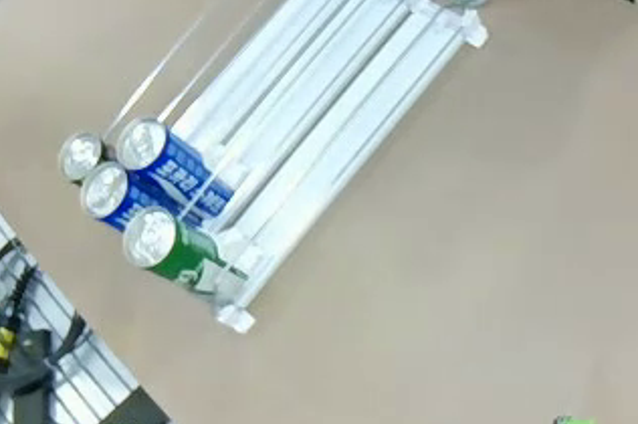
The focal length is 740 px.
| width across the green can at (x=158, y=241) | 0.046 metres. |
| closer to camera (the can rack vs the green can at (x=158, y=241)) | The green can. |
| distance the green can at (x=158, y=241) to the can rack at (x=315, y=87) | 0.255 metres. |
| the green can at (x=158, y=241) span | 0.093 metres. |
